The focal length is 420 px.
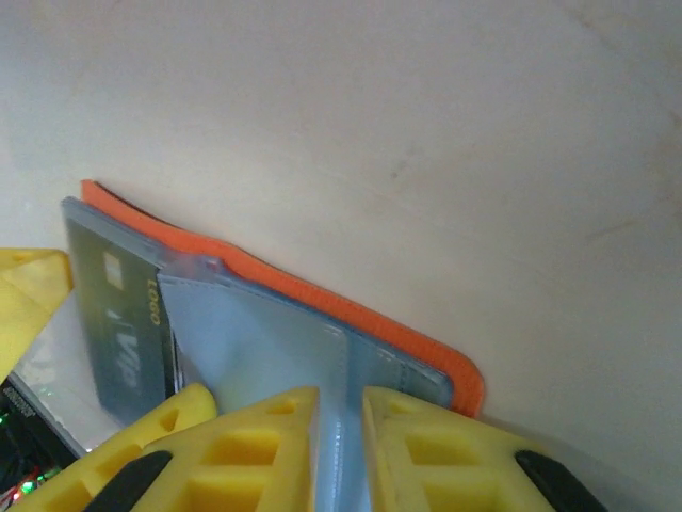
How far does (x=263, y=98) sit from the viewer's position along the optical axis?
0.293ft

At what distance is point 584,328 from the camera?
0.212ft

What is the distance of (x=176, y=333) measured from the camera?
123 mm

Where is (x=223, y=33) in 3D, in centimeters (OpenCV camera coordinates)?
(-2.5, -4.8, 9.0)

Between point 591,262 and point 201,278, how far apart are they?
0.088 metres

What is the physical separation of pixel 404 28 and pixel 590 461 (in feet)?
0.258

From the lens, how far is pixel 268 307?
10.0 centimetres

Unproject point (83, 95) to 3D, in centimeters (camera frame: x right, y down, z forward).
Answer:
(-8.2, -5.1, 13.3)

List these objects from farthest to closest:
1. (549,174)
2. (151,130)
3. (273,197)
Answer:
(151,130) > (273,197) > (549,174)

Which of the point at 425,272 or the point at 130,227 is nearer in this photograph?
the point at 425,272

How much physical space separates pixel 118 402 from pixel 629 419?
0.585ft

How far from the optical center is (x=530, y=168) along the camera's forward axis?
2.46 inches

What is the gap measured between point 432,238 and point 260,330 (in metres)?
0.050

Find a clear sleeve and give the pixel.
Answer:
[256, 352]

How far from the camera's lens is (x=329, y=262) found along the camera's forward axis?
0.092 metres

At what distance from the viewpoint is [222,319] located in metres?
0.110

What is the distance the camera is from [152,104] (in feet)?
0.370

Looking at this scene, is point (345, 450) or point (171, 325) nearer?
point (345, 450)
